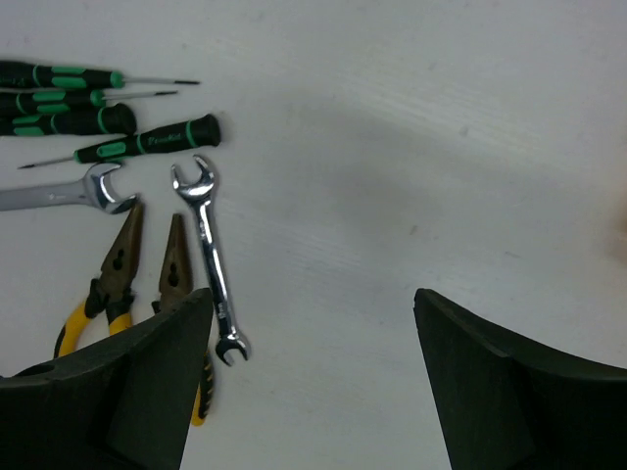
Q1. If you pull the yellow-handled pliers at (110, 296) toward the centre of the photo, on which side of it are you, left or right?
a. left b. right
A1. b

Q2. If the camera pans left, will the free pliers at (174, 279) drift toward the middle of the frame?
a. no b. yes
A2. b

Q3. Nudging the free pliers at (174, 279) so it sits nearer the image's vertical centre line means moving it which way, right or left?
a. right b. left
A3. a

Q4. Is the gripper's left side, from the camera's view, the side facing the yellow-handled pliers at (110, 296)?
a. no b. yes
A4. b

